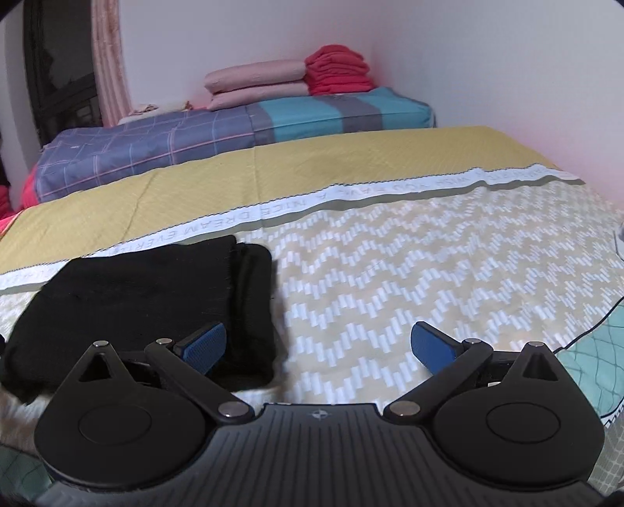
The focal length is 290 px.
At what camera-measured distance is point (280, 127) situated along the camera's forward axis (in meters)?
0.945

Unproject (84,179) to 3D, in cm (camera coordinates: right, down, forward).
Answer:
(-89.4, -27.9, 82.0)

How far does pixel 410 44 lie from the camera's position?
1.014 meters

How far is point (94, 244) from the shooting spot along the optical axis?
37.3cm

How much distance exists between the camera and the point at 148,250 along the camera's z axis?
0.802 feet

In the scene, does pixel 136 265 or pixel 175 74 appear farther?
pixel 175 74

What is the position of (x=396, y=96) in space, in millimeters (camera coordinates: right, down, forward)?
(363, -733, 1198)

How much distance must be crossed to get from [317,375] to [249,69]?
1.349 m

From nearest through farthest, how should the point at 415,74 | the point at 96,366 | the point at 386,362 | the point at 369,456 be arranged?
the point at 369,456 → the point at 96,366 → the point at 386,362 → the point at 415,74

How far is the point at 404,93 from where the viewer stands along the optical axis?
47.48 inches

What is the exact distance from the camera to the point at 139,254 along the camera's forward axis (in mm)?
241

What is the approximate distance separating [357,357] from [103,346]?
0.527ft

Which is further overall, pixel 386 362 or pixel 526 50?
pixel 526 50

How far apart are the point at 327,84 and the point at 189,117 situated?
68.1cm

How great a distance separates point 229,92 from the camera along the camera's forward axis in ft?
3.808

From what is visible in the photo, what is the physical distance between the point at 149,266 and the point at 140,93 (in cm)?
159.2

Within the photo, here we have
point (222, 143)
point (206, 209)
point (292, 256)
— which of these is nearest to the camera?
point (292, 256)

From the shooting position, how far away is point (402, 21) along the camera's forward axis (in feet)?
3.241

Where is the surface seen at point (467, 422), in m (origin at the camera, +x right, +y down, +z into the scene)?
(0.031, 0.035, 0.047)

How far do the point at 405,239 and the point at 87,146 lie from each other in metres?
1.356

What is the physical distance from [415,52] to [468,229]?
1.130 m

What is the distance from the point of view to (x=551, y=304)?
7.81 inches

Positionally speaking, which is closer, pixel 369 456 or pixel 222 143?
pixel 369 456
